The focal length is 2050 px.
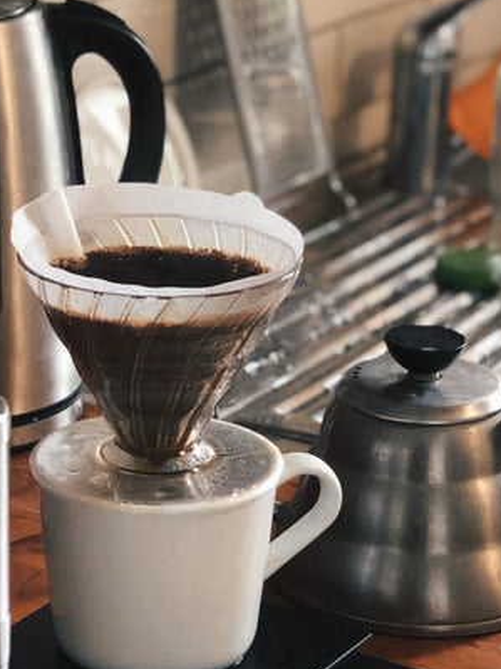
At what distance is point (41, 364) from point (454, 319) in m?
0.51

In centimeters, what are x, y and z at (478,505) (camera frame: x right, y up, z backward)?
(12, -9, -112)

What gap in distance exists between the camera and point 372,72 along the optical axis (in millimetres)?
2132

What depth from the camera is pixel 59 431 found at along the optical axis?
3.37 ft

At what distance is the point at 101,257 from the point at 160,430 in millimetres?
92

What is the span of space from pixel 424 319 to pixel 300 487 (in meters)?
0.57

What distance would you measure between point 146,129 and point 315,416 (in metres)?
0.26

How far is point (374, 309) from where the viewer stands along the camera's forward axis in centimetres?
172

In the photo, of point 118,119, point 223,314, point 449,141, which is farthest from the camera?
point 449,141

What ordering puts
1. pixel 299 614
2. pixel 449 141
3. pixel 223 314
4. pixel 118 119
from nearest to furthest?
pixel 223 314 → pixel 299 614 → pixel 118 119 → pixel 449 141

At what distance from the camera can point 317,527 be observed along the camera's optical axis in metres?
1.05

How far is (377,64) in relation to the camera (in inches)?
84.1

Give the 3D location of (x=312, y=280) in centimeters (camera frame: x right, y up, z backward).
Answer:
(5, 5, -180)

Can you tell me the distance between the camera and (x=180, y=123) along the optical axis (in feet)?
5.73

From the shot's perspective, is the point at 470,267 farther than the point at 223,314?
Yes

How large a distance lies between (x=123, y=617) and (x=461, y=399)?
0.80ft

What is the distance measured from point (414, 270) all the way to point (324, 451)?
27.1 inches

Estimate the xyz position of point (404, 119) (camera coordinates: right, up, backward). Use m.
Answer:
(0.15, 0.21, -2.04)

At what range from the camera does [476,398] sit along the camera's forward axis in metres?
1.13

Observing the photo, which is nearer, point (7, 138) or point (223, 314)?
point (223, 314)

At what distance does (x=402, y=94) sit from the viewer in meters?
2.04

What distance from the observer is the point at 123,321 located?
2.98ft
